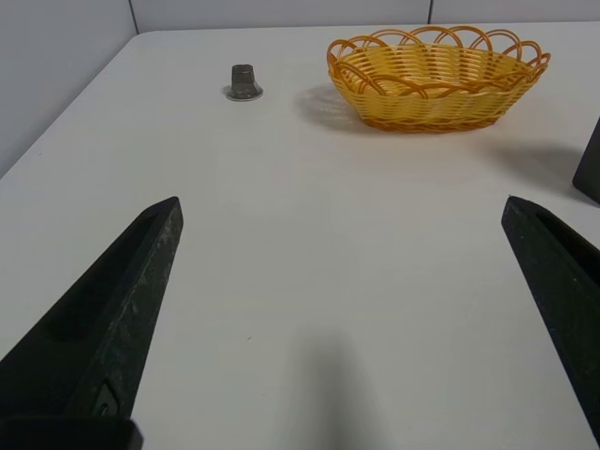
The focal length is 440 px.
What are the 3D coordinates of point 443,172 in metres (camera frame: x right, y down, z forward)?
(0.108, -0.039, 0.328)

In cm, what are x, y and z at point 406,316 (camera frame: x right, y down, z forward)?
(5.6, 4.8, 23.2)

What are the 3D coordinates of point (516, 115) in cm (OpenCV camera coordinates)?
(19.6, -9.9, 39.2)

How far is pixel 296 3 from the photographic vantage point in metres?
0.582

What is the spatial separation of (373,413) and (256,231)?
0.450 feet

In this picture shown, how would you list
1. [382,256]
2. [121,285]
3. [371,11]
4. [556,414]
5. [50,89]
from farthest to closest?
[371,11]
[50,89]
[382,256]
[556,414]
[121,285]

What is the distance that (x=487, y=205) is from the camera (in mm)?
299

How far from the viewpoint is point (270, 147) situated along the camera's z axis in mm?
365

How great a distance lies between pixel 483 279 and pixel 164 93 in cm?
36.0

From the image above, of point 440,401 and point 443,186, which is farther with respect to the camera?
point 443,186

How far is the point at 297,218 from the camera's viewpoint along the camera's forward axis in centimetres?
29.5

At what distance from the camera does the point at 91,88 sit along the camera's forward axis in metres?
0.468

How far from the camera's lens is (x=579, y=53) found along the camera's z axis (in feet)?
1.638

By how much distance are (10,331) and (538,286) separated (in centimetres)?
25.3

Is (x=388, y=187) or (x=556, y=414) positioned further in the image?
(x=388, y=187)

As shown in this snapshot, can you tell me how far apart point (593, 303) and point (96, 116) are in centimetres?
43.7

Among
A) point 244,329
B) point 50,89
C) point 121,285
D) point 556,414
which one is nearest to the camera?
point 121,285

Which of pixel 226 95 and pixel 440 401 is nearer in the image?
pixel 440 401

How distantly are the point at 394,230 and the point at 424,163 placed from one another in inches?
3.27

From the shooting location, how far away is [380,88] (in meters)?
0.374

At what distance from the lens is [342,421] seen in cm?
19.1

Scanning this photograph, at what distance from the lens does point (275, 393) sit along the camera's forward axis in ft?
0.664

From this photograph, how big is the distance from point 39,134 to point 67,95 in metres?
0.068
